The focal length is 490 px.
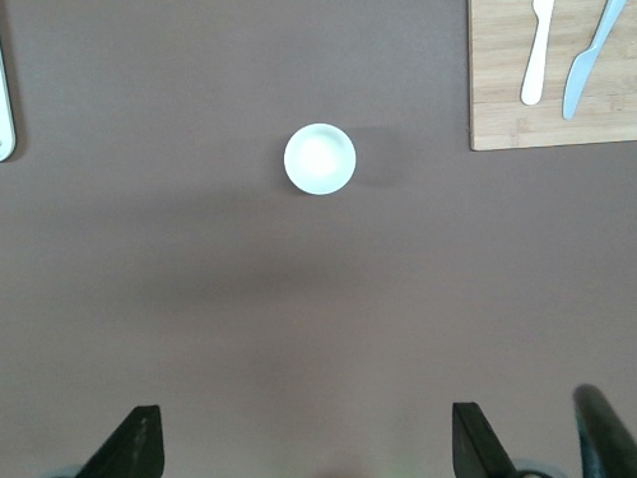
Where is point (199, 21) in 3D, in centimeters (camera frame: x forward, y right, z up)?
(58.0, -14.0, 25.6)

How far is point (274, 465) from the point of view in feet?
2.376

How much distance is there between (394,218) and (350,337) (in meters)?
0.172

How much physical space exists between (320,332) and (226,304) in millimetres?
131

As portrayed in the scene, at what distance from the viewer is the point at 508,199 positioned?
604 millimetres

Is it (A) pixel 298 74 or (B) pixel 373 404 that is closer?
(A) pixel 298 74

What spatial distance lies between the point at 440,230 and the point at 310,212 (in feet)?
0.546

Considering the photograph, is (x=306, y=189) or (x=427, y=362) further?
(x=427, y=362)

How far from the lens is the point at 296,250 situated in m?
0.640

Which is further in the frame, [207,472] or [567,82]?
[207,472]

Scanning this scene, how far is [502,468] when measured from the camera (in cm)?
11.4

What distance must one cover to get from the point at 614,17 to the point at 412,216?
32.1 centimetres

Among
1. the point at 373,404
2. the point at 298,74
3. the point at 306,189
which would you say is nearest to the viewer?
the point at 306,189

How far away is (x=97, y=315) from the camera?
2.243 ft

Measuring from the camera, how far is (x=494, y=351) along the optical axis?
0.655 metres

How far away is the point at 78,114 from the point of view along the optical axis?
61.7 cm

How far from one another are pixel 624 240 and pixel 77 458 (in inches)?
32.45

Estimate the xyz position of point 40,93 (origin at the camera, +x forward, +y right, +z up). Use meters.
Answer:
(0.614, -0.342, 0.179)

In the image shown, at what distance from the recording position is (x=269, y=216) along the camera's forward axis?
632 mm

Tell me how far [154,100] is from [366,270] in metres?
0.338

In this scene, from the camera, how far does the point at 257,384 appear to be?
0.692 m

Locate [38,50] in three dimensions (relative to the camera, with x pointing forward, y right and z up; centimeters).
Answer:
(60.1, -33.7, 22.8)

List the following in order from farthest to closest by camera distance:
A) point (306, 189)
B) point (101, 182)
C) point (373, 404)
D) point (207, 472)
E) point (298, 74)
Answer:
point (207, 472)
point (373, 404)
point (101, 182)
point (298, 74)
point (306, 189)
